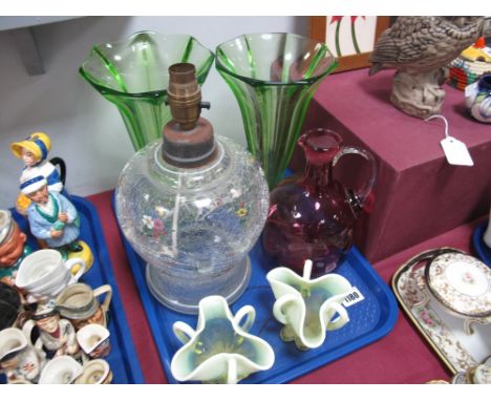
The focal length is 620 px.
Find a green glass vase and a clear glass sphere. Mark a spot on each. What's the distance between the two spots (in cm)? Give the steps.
Green glass vase: pixel (273, 90), depth ≈ 82.3 cm
Clear glass sphere: pixel (193, 222), depth ≈ 77.2 cm
Difference in the image plane ≈ 20.1 cm
Depth difference = 82.3 − 77.2 = 5.1 cm
Distance = √(difference in the image plane² + depth difference²) = √(20.1² + 5.1²) = 20.7 cm
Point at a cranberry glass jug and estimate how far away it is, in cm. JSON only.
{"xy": [316, 207], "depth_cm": 86.4}
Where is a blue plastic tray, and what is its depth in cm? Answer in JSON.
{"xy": [268, 328], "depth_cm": 83.8}
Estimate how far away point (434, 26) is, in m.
0.797
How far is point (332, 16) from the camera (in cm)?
95.3
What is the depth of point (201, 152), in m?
0.709
